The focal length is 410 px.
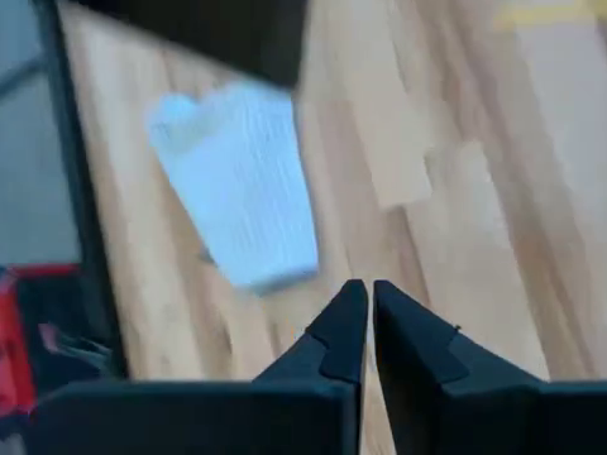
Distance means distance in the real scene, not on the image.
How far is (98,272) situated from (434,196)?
1.238 ft

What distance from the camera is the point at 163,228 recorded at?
444 millimetres

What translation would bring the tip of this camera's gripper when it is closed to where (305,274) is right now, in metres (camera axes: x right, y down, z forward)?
(-0.016, 0.022, 0.258)

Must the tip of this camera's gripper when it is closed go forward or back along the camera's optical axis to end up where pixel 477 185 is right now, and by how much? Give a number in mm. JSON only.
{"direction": "forward", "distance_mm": 193}

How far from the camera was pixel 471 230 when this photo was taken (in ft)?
0.999

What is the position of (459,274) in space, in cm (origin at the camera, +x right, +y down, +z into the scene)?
(12.2, 3.7, 31.0)

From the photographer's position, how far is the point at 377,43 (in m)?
0.334

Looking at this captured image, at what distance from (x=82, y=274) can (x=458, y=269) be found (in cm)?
41.2

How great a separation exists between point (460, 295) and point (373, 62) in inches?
7.95

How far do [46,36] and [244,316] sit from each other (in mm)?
416

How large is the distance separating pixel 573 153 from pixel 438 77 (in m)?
0.114

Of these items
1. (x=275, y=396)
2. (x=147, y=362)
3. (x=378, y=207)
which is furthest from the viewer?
(x=147, y=362)

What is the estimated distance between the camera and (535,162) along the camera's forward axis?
0.926 feet

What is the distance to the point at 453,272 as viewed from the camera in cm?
31.2

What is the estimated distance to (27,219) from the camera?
83.77 inches

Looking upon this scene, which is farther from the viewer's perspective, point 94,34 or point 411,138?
point 94,34

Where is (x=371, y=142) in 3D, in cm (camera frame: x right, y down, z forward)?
(5.7, -7.1, 33.9)

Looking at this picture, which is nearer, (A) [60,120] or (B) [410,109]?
(B) [410,109]

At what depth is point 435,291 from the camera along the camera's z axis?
31.9 cm

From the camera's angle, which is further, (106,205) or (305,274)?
(106,205)

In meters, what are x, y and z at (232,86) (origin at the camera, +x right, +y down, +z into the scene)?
(-0.068, -0.136, 0.400)

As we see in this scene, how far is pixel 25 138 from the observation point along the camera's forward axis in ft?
6.960

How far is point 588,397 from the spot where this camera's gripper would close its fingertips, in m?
0.076

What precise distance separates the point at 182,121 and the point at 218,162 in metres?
0.055

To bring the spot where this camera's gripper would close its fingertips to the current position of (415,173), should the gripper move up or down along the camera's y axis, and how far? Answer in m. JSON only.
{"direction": "up", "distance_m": 0.063}

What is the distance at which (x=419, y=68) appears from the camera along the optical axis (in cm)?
31.9

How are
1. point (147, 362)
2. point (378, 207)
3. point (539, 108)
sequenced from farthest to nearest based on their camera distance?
1. point (147, 362)
2. point (378, 207)
3. point (539, 108)
